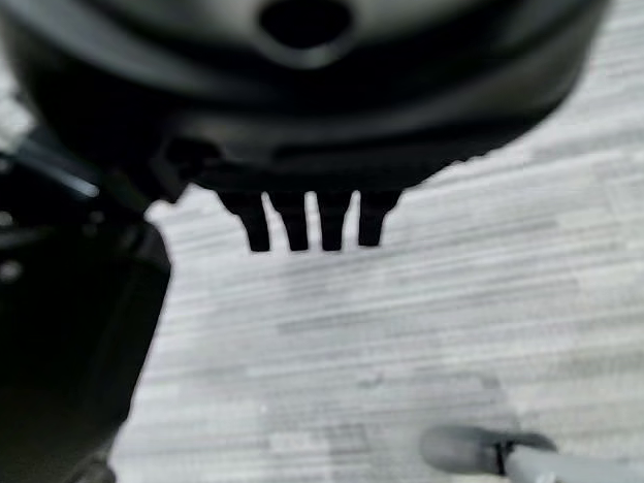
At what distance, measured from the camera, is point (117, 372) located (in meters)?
0.09

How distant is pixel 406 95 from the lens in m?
0.05

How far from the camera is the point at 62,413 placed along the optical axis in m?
0.08

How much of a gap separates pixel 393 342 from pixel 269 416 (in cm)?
27.9

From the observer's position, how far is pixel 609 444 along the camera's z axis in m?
0.45

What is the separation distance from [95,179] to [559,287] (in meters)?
0.64

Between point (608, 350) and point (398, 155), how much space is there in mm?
626

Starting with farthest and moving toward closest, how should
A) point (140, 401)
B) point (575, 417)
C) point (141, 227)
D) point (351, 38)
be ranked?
point (140, 401) > point (575, 417) > point (141, 227) > point (351, 38)

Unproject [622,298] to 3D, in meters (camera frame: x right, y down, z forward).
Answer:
(0.482, 0.092, 0.491)

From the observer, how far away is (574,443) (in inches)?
18.03

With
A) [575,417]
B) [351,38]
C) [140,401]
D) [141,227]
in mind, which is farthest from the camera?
[140,401]

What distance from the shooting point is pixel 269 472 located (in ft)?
1.86

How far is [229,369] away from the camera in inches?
25.23

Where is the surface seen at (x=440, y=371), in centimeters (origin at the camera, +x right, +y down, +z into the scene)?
(20.2, 22.3, 52.7)

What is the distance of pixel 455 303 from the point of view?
21.68 inches

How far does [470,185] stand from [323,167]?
61.7 centimetres

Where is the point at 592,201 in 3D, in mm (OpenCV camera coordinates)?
(474, -69, 544)

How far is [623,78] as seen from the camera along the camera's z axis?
1.930 ft

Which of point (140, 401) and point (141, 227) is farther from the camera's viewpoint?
point (140, 401)

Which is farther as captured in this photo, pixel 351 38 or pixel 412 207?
pixel 412 207

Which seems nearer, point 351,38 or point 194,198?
point 351,38

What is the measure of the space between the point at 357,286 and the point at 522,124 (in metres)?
0.56

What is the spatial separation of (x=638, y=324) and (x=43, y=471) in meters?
0.69
